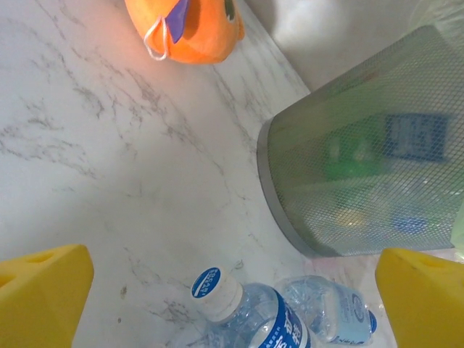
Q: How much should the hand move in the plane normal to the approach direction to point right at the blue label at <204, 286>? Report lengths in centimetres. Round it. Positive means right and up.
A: (-2, -9)
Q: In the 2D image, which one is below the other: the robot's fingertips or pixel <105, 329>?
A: pixel <105, 329>
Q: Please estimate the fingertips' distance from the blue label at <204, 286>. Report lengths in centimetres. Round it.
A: 11
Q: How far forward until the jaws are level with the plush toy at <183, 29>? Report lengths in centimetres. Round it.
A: 15
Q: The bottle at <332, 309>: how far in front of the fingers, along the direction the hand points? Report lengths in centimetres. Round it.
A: 10
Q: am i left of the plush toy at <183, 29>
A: nope
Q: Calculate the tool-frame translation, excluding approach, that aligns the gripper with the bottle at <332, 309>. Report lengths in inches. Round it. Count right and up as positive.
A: (+4, -6)
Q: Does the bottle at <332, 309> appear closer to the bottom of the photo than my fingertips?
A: yep
